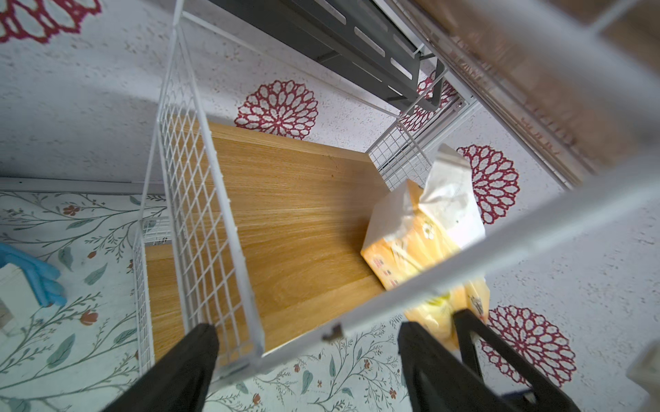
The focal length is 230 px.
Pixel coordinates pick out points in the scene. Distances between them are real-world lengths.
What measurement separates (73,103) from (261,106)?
0.247 meters

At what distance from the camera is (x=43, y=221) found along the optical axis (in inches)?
12.00

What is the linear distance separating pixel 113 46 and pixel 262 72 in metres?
0.179

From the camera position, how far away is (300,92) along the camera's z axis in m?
0.417

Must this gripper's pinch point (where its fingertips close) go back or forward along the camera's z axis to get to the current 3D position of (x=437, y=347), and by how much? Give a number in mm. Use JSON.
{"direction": "back", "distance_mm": 23}

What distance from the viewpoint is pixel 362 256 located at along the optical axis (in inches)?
9.05

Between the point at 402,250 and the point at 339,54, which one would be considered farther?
the point at 339,54

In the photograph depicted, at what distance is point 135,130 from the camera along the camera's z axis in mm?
351

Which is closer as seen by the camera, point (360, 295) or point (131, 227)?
point (360, 295)

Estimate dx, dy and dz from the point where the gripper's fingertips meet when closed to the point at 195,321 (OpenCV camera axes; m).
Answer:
(-0.068, 0.012, 0.036)

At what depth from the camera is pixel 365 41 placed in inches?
10.63

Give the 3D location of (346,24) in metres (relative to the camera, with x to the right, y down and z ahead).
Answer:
(0.035, -0.181, 0.248)

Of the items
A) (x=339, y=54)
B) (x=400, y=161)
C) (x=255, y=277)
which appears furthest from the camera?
(x=400, y=161)

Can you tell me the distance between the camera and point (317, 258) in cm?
19.7

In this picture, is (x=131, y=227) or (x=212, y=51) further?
(x=131, y=227)

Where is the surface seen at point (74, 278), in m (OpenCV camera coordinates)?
(-0.302, 0.089, 0.290)

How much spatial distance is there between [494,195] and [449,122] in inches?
8.71

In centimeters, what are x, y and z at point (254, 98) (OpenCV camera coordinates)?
(-10.1, -16.7, 39.2)

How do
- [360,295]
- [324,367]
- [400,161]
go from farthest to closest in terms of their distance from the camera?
[400,161], [324,367], [360,295]

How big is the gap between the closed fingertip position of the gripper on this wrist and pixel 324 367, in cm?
39.3

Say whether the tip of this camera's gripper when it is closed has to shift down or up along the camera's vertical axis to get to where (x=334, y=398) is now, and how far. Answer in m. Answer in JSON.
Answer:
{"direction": "down", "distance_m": 0.263}

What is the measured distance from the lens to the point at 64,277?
286mm

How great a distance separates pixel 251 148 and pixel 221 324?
0.516ft

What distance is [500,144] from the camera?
580 mm

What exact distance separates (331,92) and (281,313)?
0.402 m

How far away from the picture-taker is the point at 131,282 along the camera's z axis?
0.319 metres

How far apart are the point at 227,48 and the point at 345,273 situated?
31.2cm
